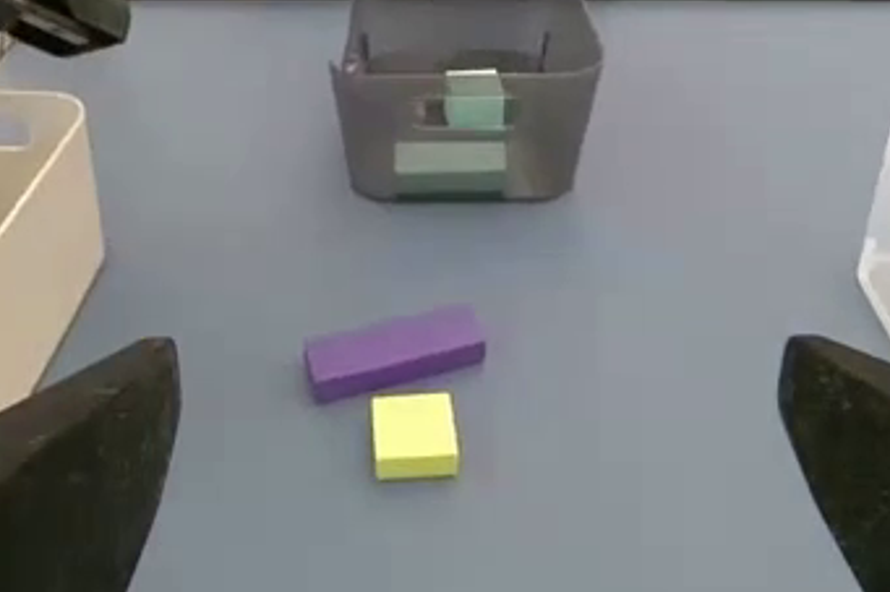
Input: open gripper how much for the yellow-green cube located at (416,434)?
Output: roughly 3.3 centimetres
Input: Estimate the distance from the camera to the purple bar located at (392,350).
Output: roughly 35.4 centimetres
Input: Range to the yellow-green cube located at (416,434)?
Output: roughly 32.0 centimetres
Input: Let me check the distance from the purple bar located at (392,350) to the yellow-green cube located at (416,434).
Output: roughly 4.4 centimetres
